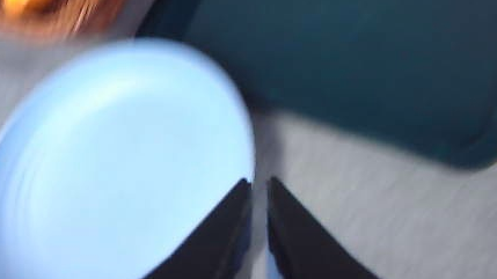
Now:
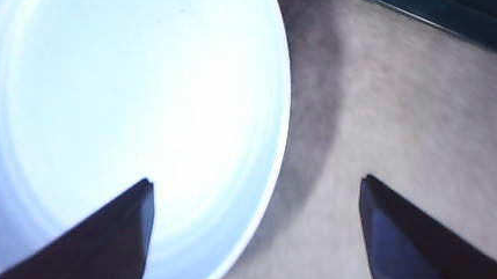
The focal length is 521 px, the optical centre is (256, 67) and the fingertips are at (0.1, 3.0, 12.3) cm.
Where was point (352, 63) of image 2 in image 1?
[288, 156]
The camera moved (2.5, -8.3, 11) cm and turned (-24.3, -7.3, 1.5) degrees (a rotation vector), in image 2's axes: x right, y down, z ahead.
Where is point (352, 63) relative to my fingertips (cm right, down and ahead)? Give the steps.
Same point in image 1: (288, 156)
Lens distortion: small
With the camera's turn undone = (288, 156) rotated by (24.3, 7.3, -1.5) degrees = (357, -71)
Shift in y = -71 - 63 = -134 px
Pixels from centre = -71 - 67 = -138 px
Depth = (focal length × move down - pixels from centre × move ahead) / shift = (521 × (-8.3) - (-138) × 11) / (-134) = (-4324.3 - (-1518)) / (-134) = -2806.3 / (-134) = 20.9 cm
Right of the camera = (x - centre x) × depth / focal length = (352 - 256) × 20.9 / 521 = 3.9 cm
Down from the camera = (y - centre y) × depth / focal length = (63 - 67) × 20.9 / 521 = -0.2 cm
From the fingertips = (right, down, depth) - fingertips = (3.9, -0.2, 20.9) - (0.1, 3.0, 12.3) = (3.8, -3.2, 8.6) cm
Is that point where the fingertips would close? no
